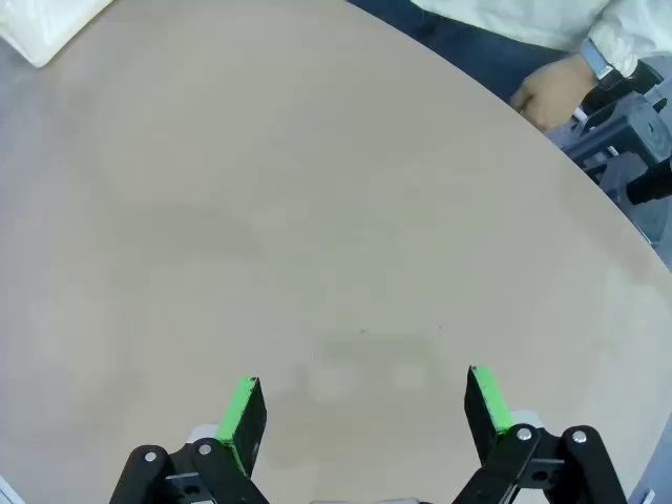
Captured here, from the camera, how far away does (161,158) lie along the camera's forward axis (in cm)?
29.3

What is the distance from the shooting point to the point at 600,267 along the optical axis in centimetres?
28.8

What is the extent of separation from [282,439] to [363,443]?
0.194 ft

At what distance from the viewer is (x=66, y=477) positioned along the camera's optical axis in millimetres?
247

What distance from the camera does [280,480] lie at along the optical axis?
253 millimetres

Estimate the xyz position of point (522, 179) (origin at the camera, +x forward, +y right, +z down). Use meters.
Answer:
(0.297, 0.169, -0.073)

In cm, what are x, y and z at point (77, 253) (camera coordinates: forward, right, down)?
(28.0, -21.4, -0.9)

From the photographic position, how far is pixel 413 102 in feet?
0.989

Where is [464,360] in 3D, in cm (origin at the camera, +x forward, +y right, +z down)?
(26.7, 10.3, 7.2)

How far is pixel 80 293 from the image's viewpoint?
10.81 inches

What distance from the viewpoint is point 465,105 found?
0.996ft

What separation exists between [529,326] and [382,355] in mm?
124

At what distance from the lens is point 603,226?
29.4cm

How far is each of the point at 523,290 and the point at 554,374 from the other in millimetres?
77

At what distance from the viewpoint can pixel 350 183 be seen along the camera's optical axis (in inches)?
11.45

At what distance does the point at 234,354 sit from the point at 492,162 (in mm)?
260

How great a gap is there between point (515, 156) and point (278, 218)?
8.29 inches
